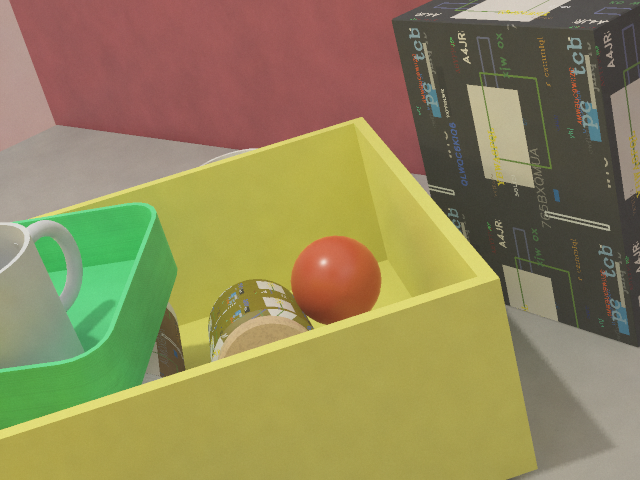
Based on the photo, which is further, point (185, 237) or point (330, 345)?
point (185, 237)

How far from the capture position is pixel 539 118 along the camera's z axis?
0.629 meters

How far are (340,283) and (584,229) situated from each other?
15.2cm

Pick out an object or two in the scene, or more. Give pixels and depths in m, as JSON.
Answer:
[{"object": "mug", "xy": [35, 297], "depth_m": 0.590}]

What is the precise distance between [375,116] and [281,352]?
51.8 centimetres

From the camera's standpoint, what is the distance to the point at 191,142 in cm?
125.1

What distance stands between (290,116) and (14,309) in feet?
1.827

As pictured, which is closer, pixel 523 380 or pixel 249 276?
pixel 523 380

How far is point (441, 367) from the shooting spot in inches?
21.16

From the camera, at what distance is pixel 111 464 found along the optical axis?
0.522 metres

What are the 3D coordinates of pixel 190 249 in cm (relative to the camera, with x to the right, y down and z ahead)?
(-9.8, 0.7, 80.1)

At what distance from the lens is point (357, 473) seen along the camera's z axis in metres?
0.552

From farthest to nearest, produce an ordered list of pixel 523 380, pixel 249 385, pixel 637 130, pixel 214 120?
pixel 214 120, pixel 523 380, pixel 637 130, pixel 249 385

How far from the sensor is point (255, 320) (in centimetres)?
59.5

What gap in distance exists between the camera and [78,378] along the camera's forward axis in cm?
57.6

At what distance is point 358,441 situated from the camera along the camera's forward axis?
54.5 cm

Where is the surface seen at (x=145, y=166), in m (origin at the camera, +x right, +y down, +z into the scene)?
(-0.200, -0.084, 1.208)

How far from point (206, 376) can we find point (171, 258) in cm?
19.9
